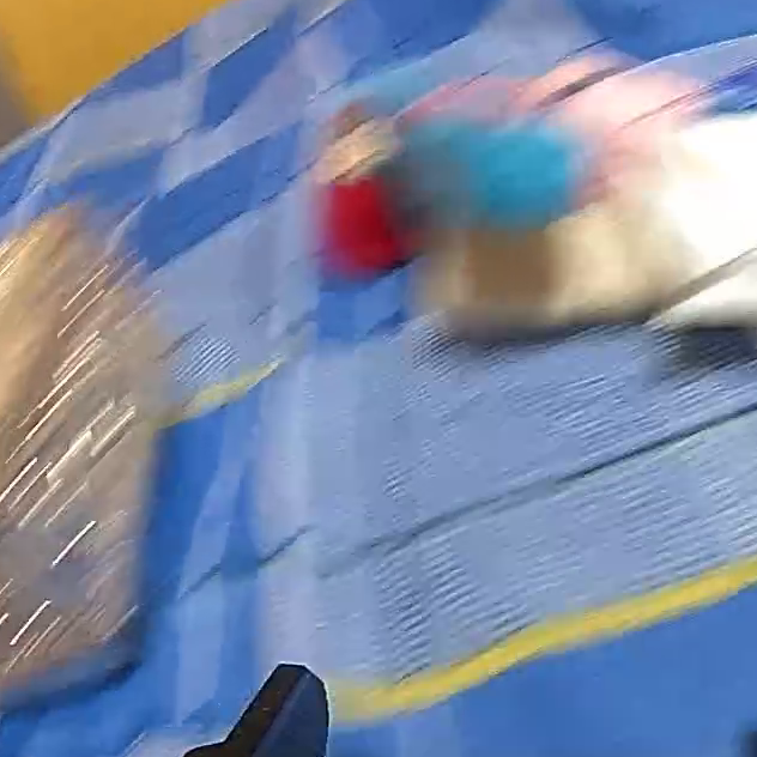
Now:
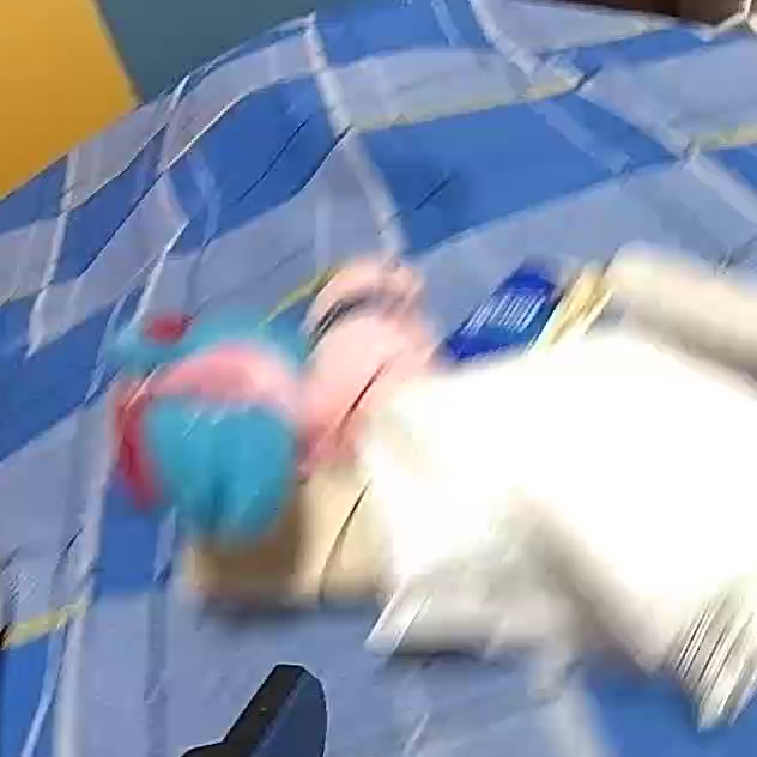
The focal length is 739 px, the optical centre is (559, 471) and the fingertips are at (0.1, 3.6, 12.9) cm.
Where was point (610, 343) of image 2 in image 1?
out of view
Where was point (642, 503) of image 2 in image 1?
out of view
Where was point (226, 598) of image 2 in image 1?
[475, 327]
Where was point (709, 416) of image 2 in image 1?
out of view
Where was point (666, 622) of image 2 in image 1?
out of view
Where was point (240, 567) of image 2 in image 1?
[498, 286]
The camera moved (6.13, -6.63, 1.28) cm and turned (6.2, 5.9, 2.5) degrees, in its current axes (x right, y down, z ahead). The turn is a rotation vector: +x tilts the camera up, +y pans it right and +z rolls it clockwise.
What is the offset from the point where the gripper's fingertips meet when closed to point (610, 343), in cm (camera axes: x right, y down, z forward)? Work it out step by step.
Same point in image 1: out of view, so can't triangulate
Estimated depth ≈ 24.0 cm
Right of the camera = (x - centre x) · depth / focal length = (610 - 559) · 24.0 / 739 = 1.7 cm
Down from the camera = (y - centre y) · depth / focal length = (343 - 471) · 24.0 / 739 = -4.2 cm
From the fingertips = (right, down, depth) - fingertips = (1.7, -4.2, 24.0) - (0.1, 3.6, 12.9) = (1.6, -7.8, 11.1) cm
Between the fingers? no
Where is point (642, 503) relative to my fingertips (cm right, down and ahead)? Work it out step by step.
Same point in image 1: out of view, so can't triangulate
Estimated depth ≈ 18.2 cm
Right of the camera = (x - centre x) · depth / focal length = (642 - 559) · 18.2 / 739 = 2.0 cm
Down from the camera = (y - centre y) · depth / focal length = (503 - 471) · 18.2 / 739 = 0.8 cm
From the fingertips = (right, down, depth) - fingertips = (2.0, 0.8, 18.2) - (0.1, 3.6, 12.9) = (1.9, -2.8, 5.3) cm
Between the fingers? no
